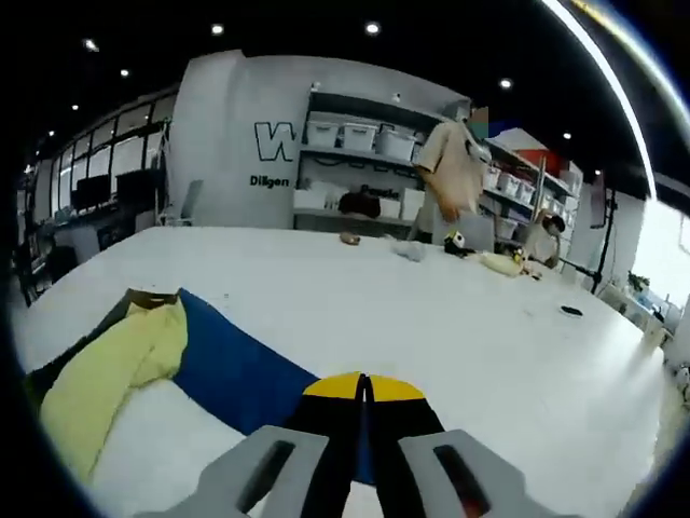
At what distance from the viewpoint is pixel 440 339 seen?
1.206ft

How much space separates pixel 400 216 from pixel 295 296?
187.7 centimetres

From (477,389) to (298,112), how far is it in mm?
2701

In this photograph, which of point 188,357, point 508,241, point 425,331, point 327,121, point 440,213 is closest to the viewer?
point 188,357

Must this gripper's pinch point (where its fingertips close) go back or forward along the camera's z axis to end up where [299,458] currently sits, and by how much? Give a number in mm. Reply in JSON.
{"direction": "back", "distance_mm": 80}

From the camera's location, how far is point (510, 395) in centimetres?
24.0

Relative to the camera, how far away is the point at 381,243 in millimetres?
931

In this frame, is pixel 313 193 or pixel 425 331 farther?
pixel 313 193

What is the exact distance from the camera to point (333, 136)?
172.3 centimetres

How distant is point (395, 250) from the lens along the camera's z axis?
32.96 inches

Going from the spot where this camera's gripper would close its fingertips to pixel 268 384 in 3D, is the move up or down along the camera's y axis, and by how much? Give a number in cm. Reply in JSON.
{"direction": "down", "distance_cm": 8.0}

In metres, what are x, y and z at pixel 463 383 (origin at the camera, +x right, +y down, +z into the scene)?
(0.149, 0.160, 0.270)

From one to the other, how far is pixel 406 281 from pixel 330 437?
0.553m

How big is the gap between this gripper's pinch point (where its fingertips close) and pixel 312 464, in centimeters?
8.5

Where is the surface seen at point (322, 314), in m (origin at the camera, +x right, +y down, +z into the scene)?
(-0.062, 0.078, 0.397)

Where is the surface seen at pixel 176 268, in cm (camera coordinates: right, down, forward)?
(-46.6, -0.7, 45.0)

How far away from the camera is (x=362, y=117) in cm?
211.5

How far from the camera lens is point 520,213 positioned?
2823 millimetres

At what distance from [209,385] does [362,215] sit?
1.878 meters

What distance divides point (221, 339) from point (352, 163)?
2.434 meters

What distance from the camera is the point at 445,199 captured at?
3.526 feet

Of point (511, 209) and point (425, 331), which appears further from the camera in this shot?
point (511, 209)

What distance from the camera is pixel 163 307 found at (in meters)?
0.274

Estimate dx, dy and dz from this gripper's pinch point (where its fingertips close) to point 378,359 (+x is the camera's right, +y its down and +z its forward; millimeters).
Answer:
(19, 72, 181)

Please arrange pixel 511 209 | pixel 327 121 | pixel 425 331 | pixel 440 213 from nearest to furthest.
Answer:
pixel 425 331
pixel 440 213
pixel 327 121
pixel 511 209

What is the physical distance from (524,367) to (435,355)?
0.178 meters
